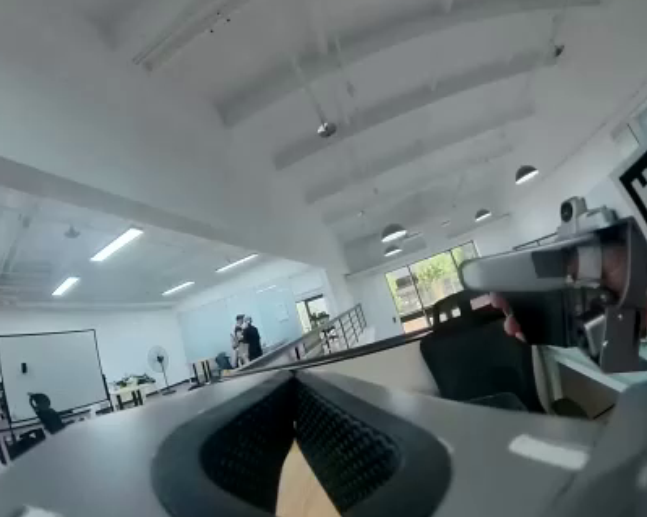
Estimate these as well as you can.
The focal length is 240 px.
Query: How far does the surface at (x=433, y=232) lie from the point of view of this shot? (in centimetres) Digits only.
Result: 694.5
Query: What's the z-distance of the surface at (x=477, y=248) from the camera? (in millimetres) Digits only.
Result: 6675
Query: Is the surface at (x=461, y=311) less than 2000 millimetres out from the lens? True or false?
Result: True
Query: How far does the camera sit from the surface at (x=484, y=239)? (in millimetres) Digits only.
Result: 6724
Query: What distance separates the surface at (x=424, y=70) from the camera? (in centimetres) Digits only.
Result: 309.1
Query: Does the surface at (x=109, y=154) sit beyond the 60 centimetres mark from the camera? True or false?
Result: True
